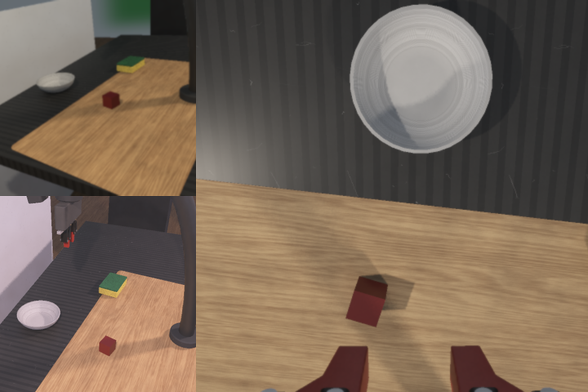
> Depth to the spot at column 520, row 222, please.
about 369 millimeters
> Estimate the distance between the camera and the bowl at column 420, row 78.
about 342 millimeters
> How far into the scene is the cube at column 367, row 301, counting from the camera?
about 365 millimeters
